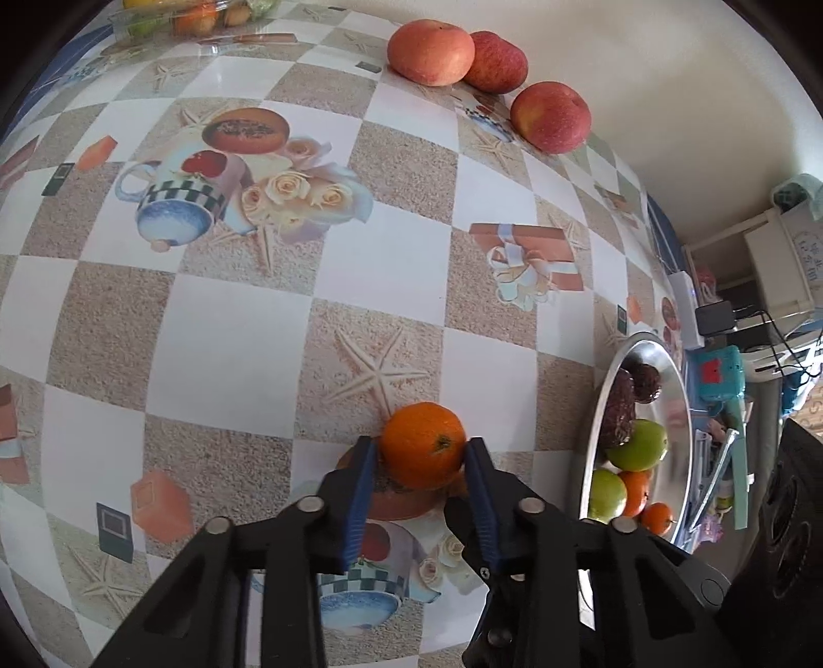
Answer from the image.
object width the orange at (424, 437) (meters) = 0.032
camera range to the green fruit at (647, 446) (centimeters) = 16.2
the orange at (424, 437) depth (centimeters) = 11.1
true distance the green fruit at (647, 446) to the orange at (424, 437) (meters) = 0.160
